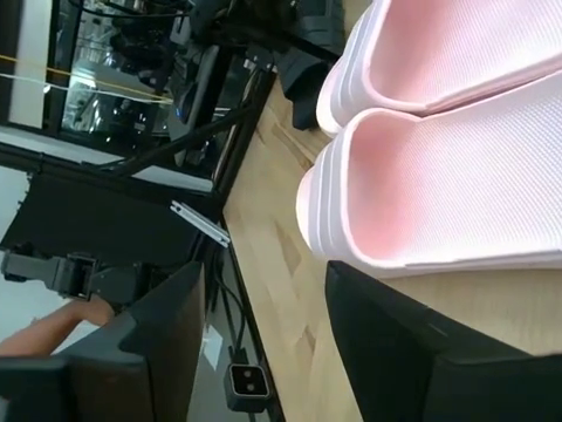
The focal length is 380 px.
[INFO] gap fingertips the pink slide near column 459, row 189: 14.0 cm.
